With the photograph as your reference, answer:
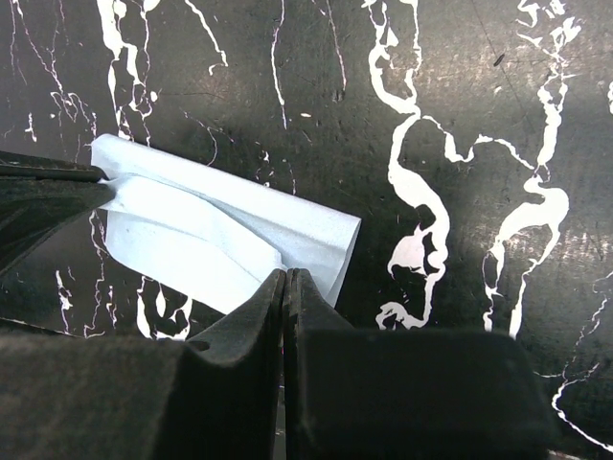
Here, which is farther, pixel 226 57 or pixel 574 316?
pixel 226 57

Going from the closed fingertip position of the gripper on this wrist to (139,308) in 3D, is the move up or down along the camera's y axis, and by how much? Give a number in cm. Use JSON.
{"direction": "down", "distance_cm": 2.7}

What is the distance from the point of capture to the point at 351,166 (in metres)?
0.157

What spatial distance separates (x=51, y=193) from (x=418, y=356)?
168 mm

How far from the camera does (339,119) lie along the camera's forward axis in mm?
154

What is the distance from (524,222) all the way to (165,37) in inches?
6.83

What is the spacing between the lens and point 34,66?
20.5 centimetres

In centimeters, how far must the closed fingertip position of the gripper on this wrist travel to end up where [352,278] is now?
3.4

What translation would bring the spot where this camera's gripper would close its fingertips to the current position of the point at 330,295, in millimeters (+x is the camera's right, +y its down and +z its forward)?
(19, 11, 19)

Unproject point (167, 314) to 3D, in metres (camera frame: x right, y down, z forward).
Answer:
(-0.079, 0.046, 0.211)

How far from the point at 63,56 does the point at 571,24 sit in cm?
22.8

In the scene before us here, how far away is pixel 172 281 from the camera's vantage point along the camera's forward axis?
203 mm

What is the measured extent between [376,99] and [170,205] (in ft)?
0.344

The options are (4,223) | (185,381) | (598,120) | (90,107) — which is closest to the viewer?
(185,381)

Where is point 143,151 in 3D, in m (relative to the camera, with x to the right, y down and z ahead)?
(-0.080, -0.040, 0.184)

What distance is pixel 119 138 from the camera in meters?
0.193

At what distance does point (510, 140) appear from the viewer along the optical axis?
0.441 ft

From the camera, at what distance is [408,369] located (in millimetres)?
33

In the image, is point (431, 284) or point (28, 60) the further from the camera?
point (28, 60)

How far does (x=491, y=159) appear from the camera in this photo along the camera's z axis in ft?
0.452

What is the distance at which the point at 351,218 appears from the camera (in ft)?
0.517

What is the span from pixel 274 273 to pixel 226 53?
10.0 centimetres

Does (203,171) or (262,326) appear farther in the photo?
(203,171)

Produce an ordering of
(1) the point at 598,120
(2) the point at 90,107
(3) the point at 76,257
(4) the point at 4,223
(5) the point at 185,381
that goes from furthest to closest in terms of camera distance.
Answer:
(3) the point at 76,257 → (2) the point at 90,107 → (4) the point at 4,223 → (1) the point at 598,120 → (5) the point at 185,381

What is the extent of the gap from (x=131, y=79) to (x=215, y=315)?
12.6 centimetres

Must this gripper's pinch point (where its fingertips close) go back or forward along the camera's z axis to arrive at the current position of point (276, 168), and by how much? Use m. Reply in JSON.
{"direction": "forward", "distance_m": 0.019}

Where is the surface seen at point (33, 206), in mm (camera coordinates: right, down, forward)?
(-112, -11, 152)
